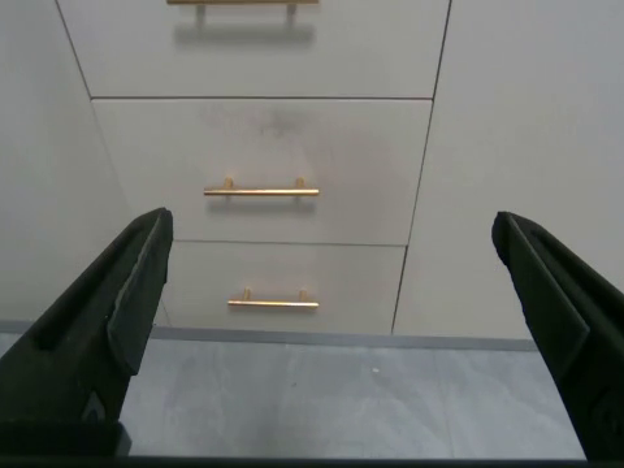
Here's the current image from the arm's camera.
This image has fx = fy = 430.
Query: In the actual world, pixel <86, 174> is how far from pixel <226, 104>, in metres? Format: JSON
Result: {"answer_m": 0.219}
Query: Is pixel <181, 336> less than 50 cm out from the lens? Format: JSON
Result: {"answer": false}
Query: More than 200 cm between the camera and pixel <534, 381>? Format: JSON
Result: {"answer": false}
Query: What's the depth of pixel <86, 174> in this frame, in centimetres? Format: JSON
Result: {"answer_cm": 54.6}
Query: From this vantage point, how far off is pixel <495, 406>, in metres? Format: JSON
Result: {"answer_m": 0.747}
